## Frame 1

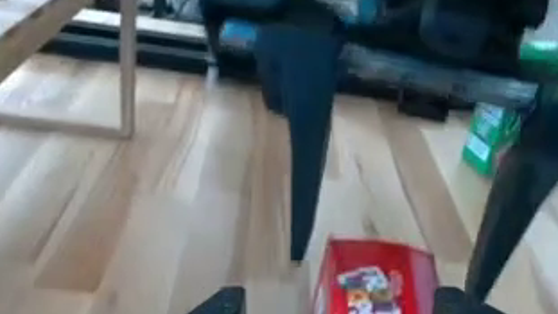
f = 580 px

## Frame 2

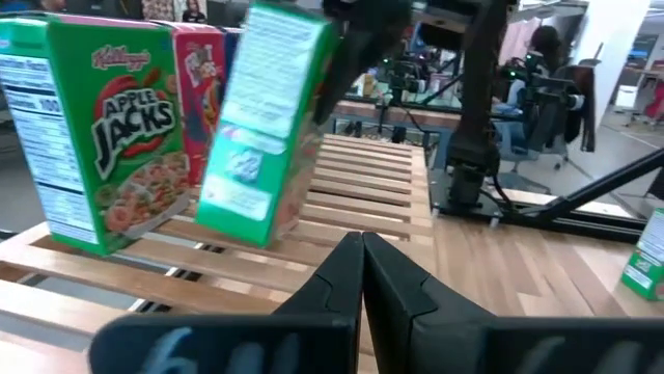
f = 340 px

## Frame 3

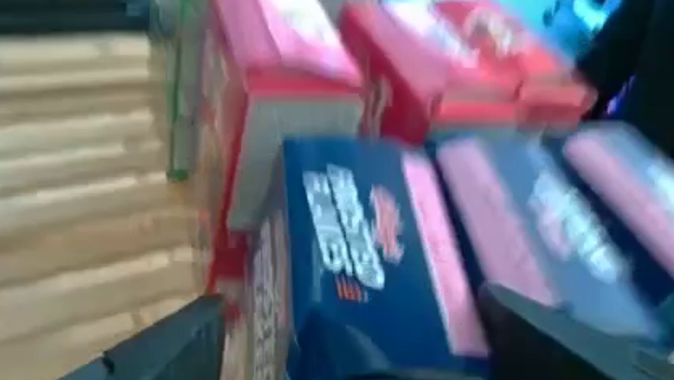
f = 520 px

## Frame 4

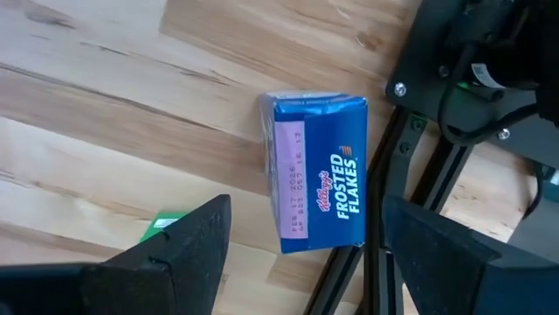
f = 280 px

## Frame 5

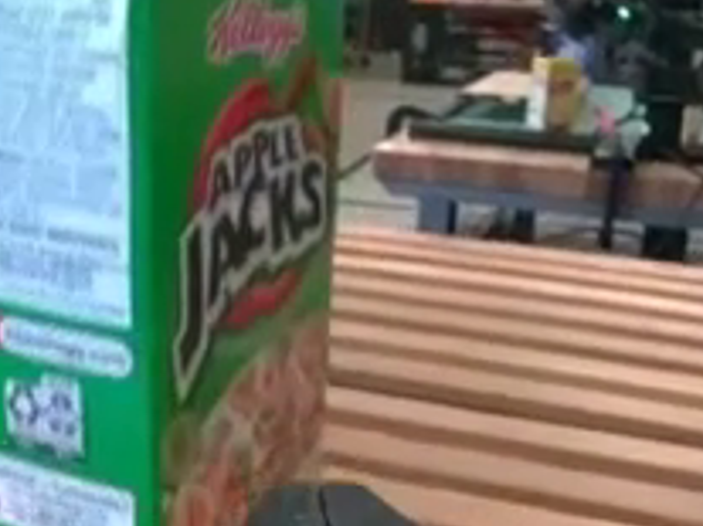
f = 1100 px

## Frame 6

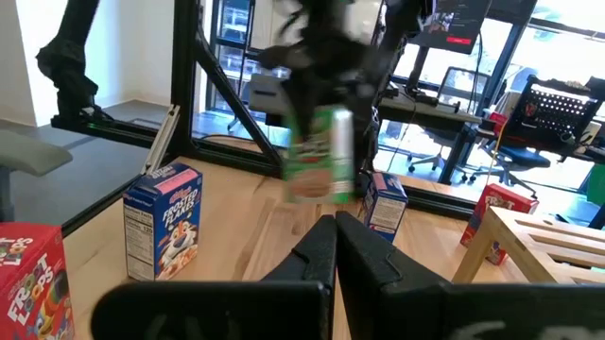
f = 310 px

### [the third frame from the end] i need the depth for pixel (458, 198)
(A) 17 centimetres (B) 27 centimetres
(B) 27 centimetres

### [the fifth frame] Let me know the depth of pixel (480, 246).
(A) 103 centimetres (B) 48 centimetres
(B) 48 centimetres

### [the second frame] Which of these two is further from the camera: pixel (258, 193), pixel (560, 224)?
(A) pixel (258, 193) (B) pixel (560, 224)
(B) pixel (560, 224)

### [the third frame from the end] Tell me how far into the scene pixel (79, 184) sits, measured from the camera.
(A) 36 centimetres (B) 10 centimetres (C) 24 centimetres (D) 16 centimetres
(C) 24 centimetres

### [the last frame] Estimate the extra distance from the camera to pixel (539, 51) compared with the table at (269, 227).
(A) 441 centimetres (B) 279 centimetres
(B) 279 centimetres

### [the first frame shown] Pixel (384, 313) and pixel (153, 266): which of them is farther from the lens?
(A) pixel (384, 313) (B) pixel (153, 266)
(B) pixel (153, 266)

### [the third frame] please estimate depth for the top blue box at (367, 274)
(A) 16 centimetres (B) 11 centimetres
(B) 11 centimetres

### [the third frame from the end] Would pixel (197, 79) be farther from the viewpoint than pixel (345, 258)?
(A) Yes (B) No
(B) No

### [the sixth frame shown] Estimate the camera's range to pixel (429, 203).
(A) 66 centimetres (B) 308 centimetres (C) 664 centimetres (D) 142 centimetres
(A) 66 centimetres

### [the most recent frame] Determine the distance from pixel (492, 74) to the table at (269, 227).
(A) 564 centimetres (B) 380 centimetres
(B) 380 centimetres

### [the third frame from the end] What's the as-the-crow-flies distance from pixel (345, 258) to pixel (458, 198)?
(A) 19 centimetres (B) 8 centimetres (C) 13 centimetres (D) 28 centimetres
(C) 13 centimetres

